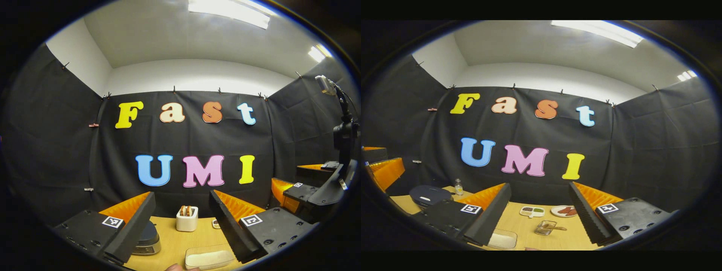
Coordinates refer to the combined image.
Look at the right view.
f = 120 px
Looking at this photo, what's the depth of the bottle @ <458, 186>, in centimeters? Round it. 59 cm.
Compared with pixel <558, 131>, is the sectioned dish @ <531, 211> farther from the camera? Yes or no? No.
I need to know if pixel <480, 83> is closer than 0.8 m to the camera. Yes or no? No.
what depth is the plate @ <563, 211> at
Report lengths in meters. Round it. 0.65 m.
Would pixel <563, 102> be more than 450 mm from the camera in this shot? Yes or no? Yes.
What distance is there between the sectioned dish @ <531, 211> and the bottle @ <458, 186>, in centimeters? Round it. 61 cm.
